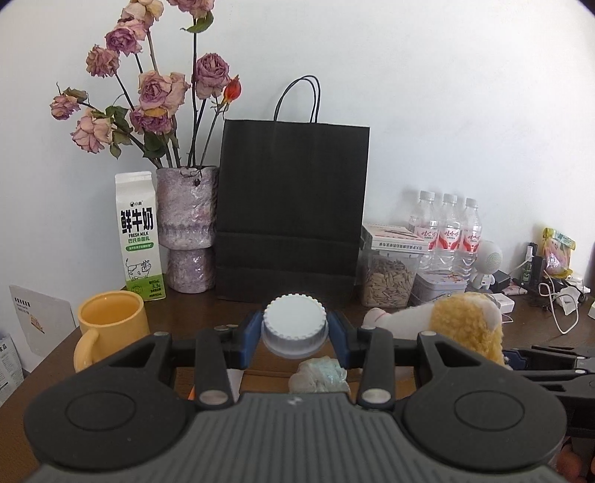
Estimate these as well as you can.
Which object has the greater depth, the surface at (446, 47) or the surface at (528, 229)?
the surface at (528, 229)
Which object has the greater depth, the surface at (467, 176) or the surface at (392, 41)?
the surface at (467, 176)
Which object has the greater depth, the surface at (390, 304) or the surface at (376, 383)?
the surface at (390, 304)
Can you measure the surface at (390, 304) to the surface at (467, 176)?
about 360mm
i need the depth for the surface at (156, 297)
about 467mm
Roughly how far is the surface at (392, 41) from the surface at (156, 297) in the actual scene?
about 732mm
Taking depth into account, what's the distance between the surface at (376, 383) and the surface at (446, 47)?
about 739mm
